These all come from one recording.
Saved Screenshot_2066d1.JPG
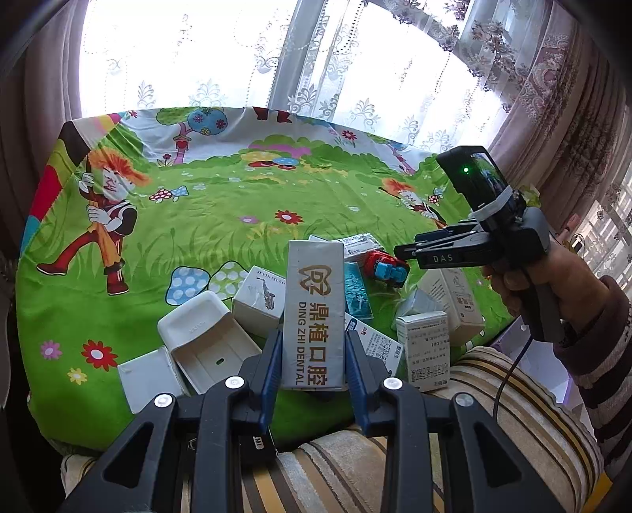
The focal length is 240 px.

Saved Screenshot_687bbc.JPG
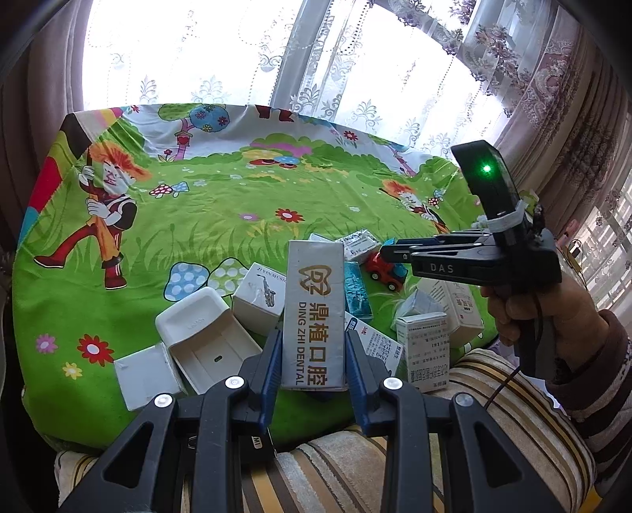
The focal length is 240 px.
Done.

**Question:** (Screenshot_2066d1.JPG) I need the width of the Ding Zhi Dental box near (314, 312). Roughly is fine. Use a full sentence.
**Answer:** The span of the Ding Zhi Dental box near (314, 312) from edge to edge is 3 centimetres.

